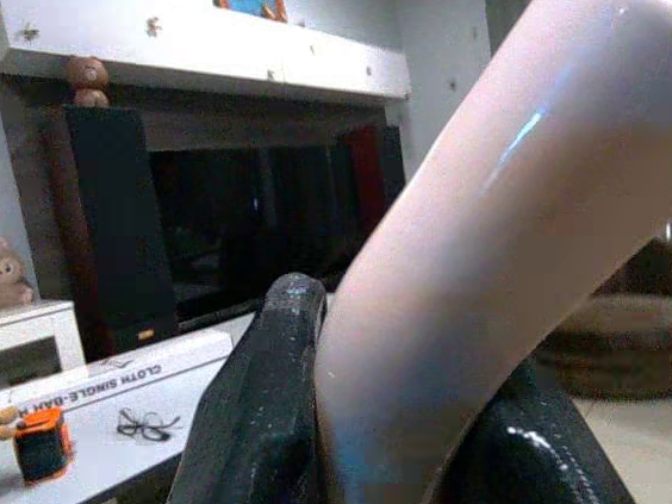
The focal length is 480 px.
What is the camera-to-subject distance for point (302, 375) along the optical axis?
62 millimetres

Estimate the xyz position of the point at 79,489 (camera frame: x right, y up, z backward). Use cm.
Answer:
(-39.3, -36.3, -72.7)

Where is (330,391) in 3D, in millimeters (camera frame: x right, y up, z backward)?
(-1, -18, -63)

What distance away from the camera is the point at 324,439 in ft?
0.205

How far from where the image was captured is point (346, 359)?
0.063 meters

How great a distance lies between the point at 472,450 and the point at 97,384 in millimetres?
1128

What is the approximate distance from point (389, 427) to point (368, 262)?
21mm

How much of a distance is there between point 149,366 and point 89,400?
0.455ft

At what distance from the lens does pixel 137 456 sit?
789mm

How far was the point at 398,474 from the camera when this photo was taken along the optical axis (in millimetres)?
63

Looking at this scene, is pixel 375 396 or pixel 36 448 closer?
pixel 375 396

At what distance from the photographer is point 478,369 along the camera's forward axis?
59 mm

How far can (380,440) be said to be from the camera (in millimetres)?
61

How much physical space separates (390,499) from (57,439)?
2.873 ft

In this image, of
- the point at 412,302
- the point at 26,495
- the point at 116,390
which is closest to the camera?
the point at 412,302

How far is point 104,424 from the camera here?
912 mm

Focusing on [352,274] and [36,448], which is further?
[36,448]

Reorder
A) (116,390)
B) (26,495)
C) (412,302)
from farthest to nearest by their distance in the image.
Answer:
(116,390)
(26,495)
(412,302)

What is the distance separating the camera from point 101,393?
3.305 feet

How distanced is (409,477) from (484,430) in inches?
0.46

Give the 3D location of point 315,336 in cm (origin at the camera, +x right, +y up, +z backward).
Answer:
(-0.3, -1.3, -7.2)

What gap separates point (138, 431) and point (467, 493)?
0.930 metres
